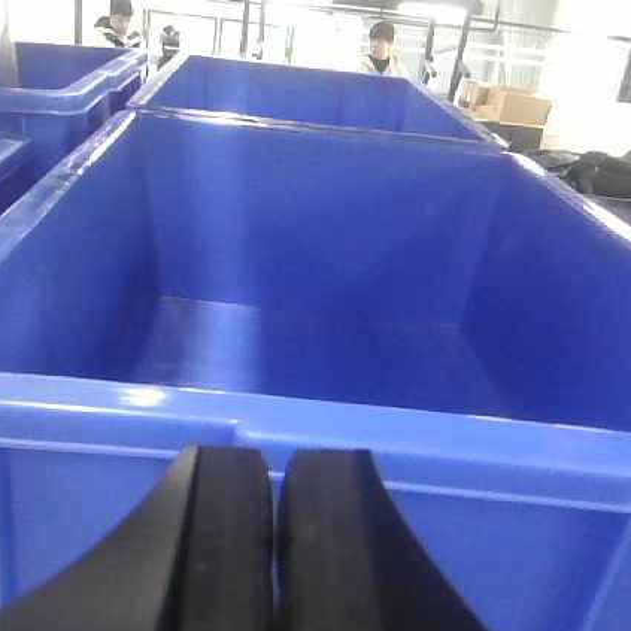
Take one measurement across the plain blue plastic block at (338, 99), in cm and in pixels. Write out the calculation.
True size ≈ 34.6 cm
Endpoints: (150, 80), (463, 113)
Size in the image = √((463 - 150)² + (113 - 80)²) = 315 px
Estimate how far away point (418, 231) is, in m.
0.664
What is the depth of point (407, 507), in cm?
23.1
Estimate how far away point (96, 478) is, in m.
0.231
